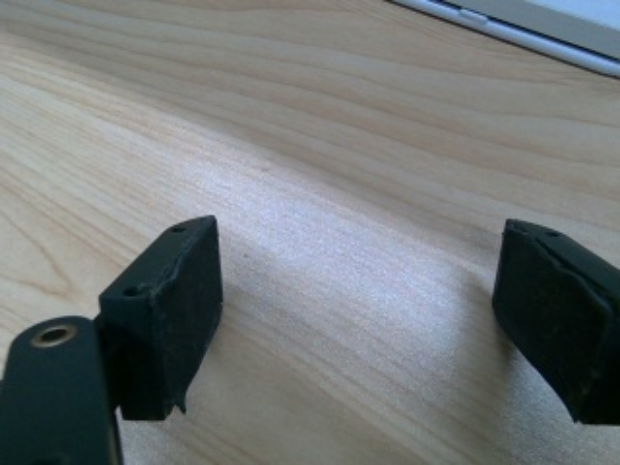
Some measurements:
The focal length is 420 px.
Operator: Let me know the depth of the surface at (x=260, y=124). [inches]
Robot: It's roughly 5.2 in from the lens.
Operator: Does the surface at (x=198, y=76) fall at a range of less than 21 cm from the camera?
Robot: yep
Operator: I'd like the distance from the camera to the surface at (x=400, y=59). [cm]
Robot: It's roughly 14.6 cm from the lens.
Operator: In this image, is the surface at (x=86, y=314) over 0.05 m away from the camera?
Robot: yep
